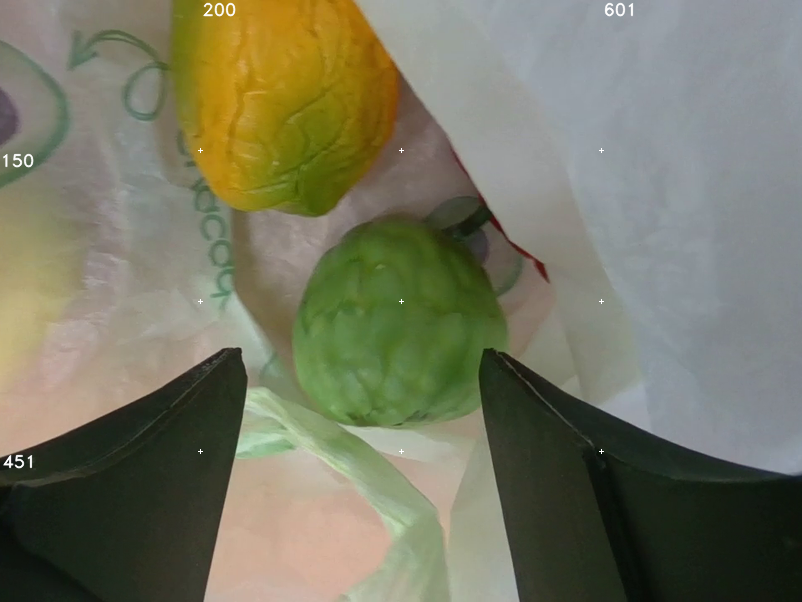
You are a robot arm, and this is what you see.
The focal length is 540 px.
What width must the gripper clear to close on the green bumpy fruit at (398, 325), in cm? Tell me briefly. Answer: In reality, the green bumpy fruit at (398, 325) is 6.6 centimetres wide.
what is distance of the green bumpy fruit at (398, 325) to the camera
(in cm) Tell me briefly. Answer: The green bumpy fruit at (398, 325) lies at roughly 15.0 centimetres from the camera.
